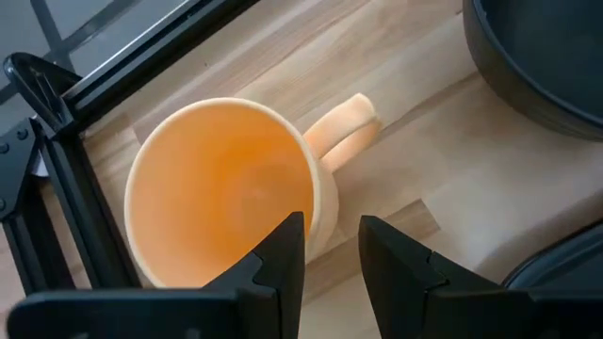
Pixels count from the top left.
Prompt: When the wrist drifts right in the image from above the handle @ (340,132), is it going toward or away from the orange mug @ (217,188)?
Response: away from

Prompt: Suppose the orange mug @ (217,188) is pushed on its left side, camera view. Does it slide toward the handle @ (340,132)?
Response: yes

